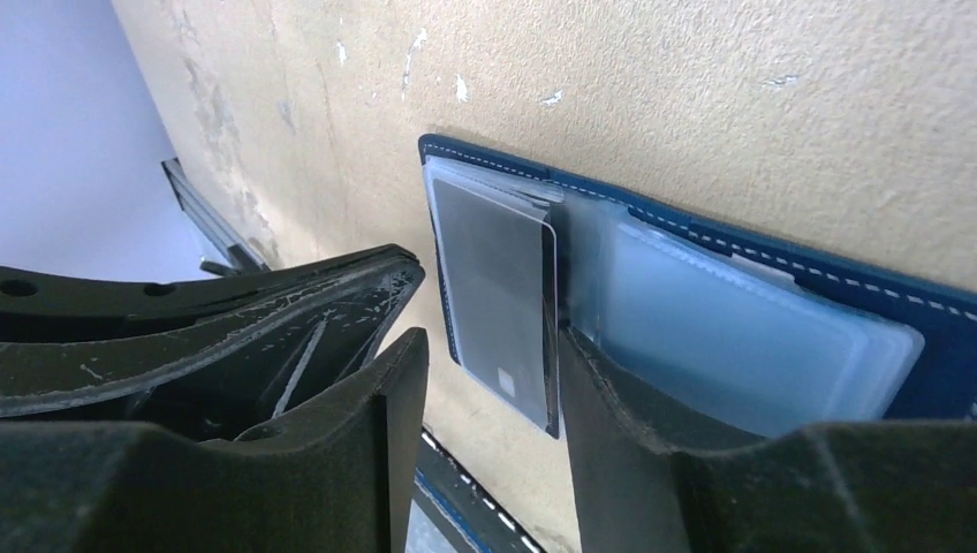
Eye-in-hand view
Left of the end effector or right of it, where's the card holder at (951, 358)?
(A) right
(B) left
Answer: A
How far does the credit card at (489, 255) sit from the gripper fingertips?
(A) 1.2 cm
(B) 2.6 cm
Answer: B
